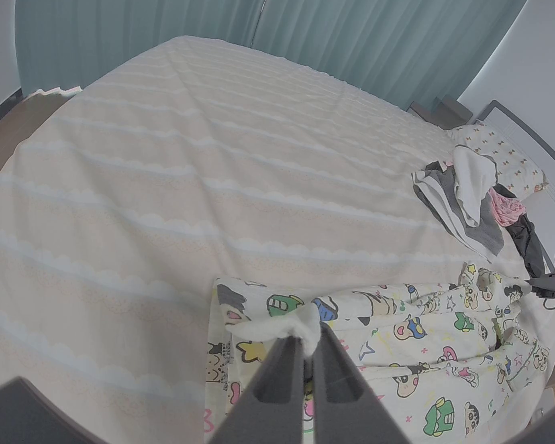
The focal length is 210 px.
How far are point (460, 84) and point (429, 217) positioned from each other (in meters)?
1.78

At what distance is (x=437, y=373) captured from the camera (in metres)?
0.15

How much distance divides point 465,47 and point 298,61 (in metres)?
1.29

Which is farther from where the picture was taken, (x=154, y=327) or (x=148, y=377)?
(x=154, y=327)

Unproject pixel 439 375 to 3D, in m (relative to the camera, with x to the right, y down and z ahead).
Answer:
(0.164, 0.168, 0.148)

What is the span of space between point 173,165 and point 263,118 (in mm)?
223

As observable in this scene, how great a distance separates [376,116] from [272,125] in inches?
20.61

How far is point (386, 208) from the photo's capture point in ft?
1.11

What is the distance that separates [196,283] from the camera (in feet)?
0.60

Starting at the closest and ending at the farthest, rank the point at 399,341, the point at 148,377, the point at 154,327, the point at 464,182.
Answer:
the point at 148,377, the point at 154,327, the point at 399,341, the point at 464,182

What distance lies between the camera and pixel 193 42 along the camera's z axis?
65.1 cm

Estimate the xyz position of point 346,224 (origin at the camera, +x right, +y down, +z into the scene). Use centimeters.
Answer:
(9.7, 0.4, 28.6)

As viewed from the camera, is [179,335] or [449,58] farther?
[449,58]

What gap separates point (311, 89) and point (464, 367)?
797mm

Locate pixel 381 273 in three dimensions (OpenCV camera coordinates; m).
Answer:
(0.135, 0.069, 0.248)

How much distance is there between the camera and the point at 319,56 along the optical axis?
988 millimetres

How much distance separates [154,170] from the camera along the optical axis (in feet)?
0.81

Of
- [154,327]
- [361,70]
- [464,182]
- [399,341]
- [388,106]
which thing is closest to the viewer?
[154,327]

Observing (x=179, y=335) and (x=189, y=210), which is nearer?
(x=179, y=335)

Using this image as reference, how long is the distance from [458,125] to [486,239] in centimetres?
145.5

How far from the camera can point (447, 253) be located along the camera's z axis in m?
0.32

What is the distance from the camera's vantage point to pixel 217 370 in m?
0.14

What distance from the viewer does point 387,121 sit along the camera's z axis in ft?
2.30
